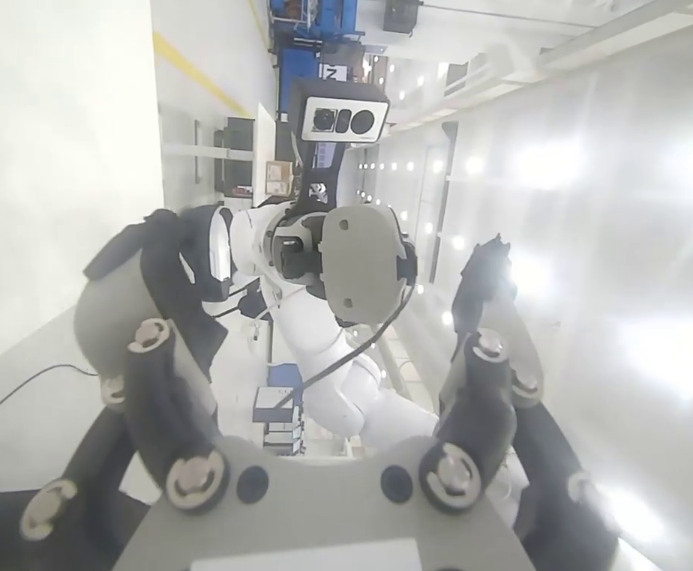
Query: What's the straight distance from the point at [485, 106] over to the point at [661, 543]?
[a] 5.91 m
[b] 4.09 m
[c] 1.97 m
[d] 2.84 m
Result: [a]
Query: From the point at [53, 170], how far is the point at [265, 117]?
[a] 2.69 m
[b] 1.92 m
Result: [b]
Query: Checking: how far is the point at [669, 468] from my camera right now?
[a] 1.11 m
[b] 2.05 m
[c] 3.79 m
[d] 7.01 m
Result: [c]
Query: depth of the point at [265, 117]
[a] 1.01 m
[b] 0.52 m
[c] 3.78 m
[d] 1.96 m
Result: [d]
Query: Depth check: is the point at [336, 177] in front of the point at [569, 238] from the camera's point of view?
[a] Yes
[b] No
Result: [a]
